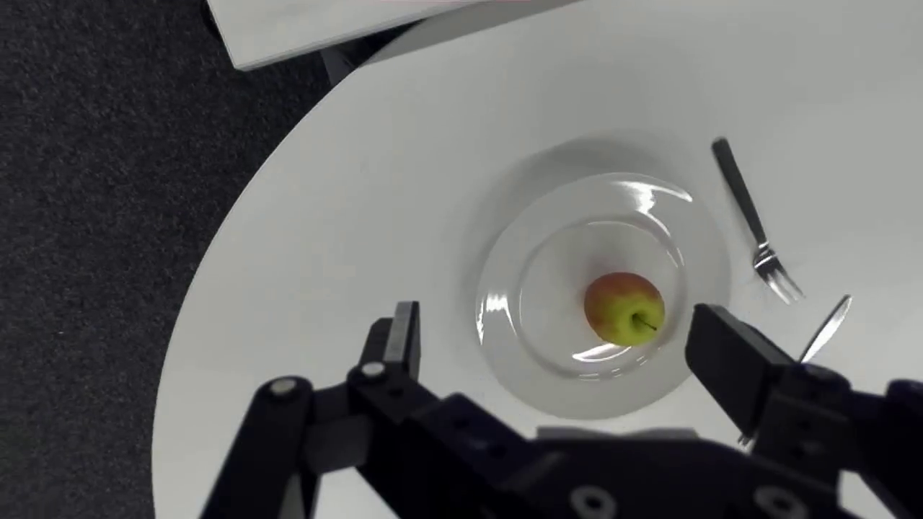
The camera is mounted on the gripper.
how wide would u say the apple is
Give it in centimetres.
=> around 6.7 cm
